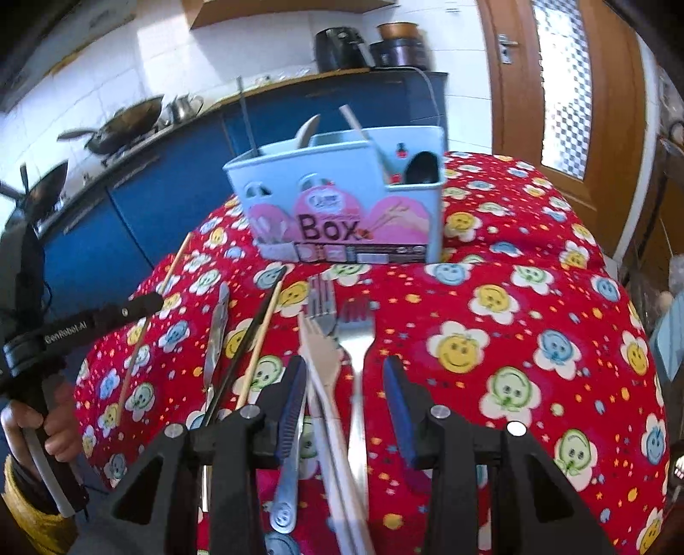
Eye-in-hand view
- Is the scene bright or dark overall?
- Bright
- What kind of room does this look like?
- A kitchen
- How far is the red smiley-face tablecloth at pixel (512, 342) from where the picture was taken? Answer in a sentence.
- The camera is separated from the red smiley-face tablecloth at pixel (512, 342) by 143 mm.
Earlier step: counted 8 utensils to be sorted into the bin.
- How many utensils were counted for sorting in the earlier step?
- 8 utensils
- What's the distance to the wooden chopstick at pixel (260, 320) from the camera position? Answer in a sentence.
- The wooden chopstick at pixel (260, 320) has a depth from the camera of 205 mm.
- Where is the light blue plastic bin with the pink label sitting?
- It is on the red cloth, behind the loose utensils.
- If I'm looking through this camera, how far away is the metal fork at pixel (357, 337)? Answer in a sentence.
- The picture puts the metal fork at pixel (357, 337) at a depth of 169 mm.
